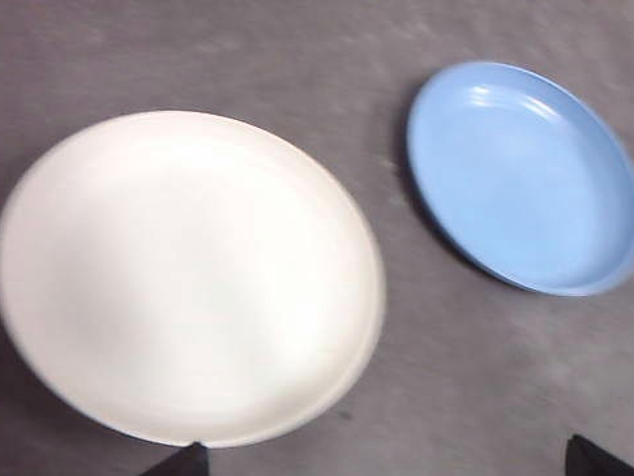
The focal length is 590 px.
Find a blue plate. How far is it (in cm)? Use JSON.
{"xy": [526, 179], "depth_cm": 47.1}
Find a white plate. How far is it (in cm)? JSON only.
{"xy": [189, 286], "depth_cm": 34.6}
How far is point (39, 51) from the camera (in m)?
0.369
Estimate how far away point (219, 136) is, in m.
0.372
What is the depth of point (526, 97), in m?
0.498
